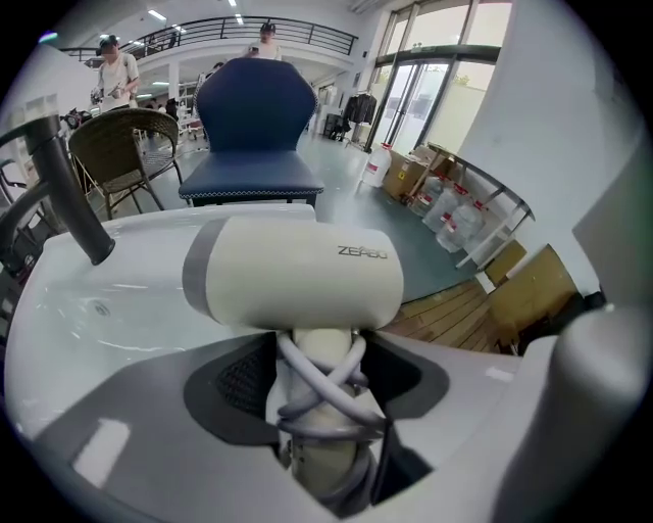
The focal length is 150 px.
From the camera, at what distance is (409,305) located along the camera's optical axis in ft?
2.76

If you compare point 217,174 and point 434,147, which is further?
point 434,147

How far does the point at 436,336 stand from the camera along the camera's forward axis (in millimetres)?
739

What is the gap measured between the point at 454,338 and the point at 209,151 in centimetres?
160.2

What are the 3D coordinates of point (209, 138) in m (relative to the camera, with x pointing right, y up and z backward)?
(-0.436, 0.460, -0.409)

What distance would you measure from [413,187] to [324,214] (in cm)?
116.8

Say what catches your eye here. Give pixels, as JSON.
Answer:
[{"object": "handle", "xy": [24, 130]}]

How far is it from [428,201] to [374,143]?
2.81 meters

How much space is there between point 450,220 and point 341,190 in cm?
109.8

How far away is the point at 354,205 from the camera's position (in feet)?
4.45

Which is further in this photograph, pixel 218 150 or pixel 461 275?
pixel 461 275

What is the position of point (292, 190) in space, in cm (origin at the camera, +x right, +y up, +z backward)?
(-8.6, 18.3, -38.2)

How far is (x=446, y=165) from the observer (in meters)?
1.38

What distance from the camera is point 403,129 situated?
7.577 ft

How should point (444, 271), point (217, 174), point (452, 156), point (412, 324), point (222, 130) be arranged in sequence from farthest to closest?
point (452, 156), point (444, 271), point (412, 324), point (222, 130), point (217, 174)

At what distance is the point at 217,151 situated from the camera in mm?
460

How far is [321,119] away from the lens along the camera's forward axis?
4045 mm

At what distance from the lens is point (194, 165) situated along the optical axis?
4.504 feet
